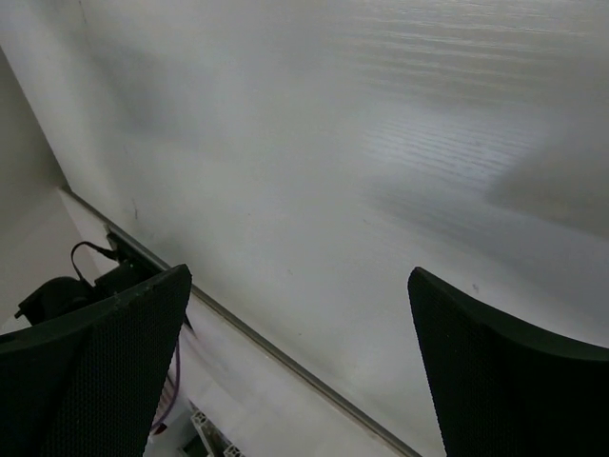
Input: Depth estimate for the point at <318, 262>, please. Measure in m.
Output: Estimated at 0.263 metres.
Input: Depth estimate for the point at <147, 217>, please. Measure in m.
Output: Estimated at 0.460 metres.
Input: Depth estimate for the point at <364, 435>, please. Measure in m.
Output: Estimated at 0.333 metres.
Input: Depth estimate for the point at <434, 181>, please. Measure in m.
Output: Estimated at 0.171 metres.
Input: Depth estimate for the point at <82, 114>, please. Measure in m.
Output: Estimated at 0.438 metres.
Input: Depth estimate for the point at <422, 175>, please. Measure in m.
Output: Estimated at 0.174 metres.
